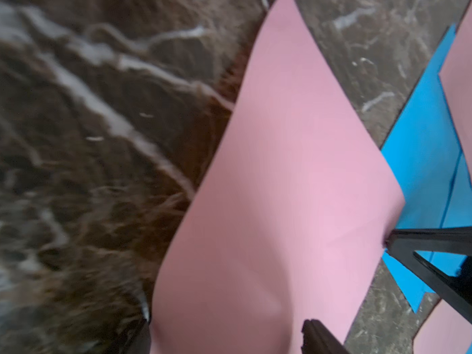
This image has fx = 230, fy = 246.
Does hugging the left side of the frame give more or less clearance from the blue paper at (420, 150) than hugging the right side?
more
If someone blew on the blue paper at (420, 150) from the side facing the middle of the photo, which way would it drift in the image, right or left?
right
